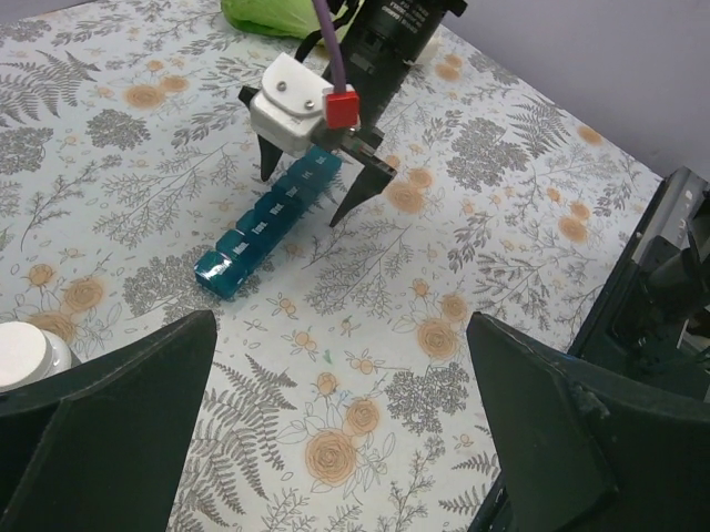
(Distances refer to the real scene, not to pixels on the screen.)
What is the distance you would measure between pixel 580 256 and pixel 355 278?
28.7 centimetres

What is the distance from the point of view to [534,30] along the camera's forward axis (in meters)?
0.680

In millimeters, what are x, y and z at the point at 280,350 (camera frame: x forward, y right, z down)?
(368, -56, 68)

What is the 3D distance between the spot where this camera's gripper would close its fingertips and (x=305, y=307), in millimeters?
249

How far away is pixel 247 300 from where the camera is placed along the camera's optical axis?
385mm

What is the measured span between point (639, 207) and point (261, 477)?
594 mm

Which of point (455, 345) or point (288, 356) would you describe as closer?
point (288, 356)

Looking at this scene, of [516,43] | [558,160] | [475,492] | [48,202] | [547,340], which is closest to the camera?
[475,492]

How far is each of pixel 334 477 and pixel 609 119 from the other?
68.8cm

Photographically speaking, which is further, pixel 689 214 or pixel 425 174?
pixel 689 214

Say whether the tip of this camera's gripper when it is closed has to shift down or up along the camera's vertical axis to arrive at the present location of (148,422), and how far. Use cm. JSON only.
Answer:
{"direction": "down", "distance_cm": 1.7}

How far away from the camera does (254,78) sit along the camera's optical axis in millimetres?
543

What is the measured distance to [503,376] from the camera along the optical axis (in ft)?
0.390

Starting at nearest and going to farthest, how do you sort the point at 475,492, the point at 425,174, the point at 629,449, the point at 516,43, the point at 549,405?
1. the point at 629,449
2. the point at 549,405
3. the point at 475,492
4. the point at 425,174
5. the point at 516,43

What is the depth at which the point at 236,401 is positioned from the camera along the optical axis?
1.111 feet

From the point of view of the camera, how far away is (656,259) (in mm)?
536

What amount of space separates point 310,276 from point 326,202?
3.76 inches

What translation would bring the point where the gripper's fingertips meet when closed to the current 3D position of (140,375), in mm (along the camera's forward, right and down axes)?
(-53, -45, 5)

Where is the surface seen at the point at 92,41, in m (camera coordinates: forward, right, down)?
(0.510, -0.301, -0.271)

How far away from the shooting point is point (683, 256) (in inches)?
18.20

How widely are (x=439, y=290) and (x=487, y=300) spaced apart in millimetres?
53

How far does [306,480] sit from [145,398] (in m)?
0.256

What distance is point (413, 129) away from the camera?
56.6cm

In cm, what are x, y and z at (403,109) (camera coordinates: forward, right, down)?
(58.2, 7.6, -21.6)

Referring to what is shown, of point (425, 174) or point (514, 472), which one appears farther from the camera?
point (425, 174)

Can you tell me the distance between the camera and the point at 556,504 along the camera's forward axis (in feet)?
0.292

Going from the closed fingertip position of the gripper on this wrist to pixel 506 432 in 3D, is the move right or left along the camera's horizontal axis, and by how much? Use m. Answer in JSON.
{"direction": "right", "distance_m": 0.044}
